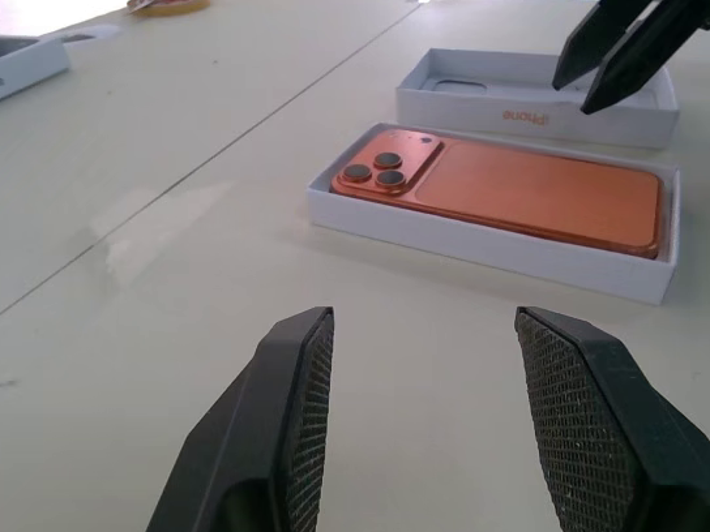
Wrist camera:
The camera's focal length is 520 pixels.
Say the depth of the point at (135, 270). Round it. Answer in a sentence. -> The camera is 10 inches from the point at (135, 270).
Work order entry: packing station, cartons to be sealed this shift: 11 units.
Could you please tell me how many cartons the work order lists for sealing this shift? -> The work order lists 11 units to be sealed this shift.
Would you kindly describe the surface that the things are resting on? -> They are resting on a smooth, off-white tabletop with a thin dark seam running across it.
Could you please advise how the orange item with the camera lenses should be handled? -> Gently, by its edges.
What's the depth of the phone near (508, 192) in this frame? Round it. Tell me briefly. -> Roughly 10 inches from the viewpoint.
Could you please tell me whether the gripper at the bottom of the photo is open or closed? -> The gripper is open, with a wide gap between its two fingers.
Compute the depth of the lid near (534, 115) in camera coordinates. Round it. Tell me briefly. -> Around 13 inches.
